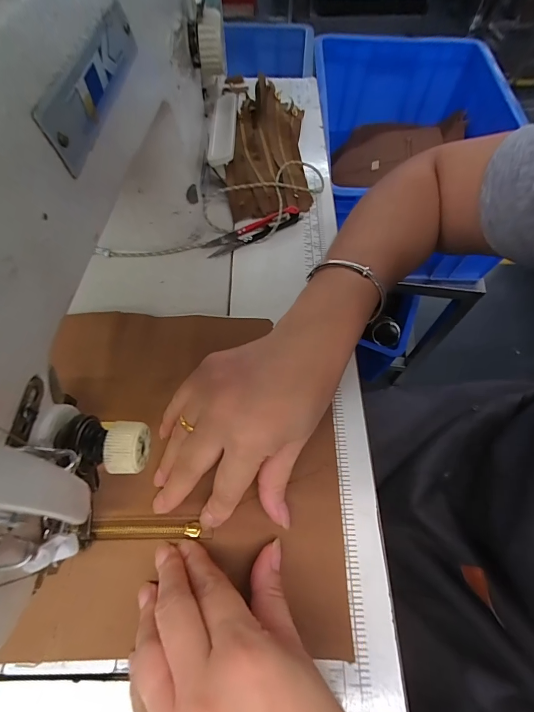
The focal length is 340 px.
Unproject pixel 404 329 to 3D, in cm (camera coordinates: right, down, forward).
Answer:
(31.0, -6.0, 77.3)

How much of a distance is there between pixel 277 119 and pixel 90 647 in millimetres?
541

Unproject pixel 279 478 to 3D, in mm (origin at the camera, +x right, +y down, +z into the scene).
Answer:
(8, 79, 221)

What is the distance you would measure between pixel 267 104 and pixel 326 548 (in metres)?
0.493

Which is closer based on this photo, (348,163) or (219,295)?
(219,295)

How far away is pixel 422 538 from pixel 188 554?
284 mm

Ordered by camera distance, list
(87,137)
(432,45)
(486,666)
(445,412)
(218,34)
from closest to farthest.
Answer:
(87,137), (218,34), (486,666), (445,412), (432,45)

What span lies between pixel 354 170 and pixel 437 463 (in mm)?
629

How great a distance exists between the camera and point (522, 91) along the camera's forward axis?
167.4cm

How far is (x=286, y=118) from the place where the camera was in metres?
0.433

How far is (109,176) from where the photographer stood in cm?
16.2

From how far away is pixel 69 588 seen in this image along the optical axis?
215mm

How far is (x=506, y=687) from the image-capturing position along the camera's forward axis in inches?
11.92

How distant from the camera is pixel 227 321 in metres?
0.312

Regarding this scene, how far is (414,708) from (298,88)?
705mm

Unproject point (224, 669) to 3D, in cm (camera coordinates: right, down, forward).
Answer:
(-1.8, 13.4, 14.7)

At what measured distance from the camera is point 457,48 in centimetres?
73.9

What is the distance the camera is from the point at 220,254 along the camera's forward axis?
35.1cm

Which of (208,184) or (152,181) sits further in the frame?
(208,184)

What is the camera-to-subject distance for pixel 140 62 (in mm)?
187

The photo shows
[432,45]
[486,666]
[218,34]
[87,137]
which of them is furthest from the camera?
[432,45]

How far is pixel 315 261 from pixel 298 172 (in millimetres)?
125

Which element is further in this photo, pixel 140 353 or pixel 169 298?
pixel 169 298
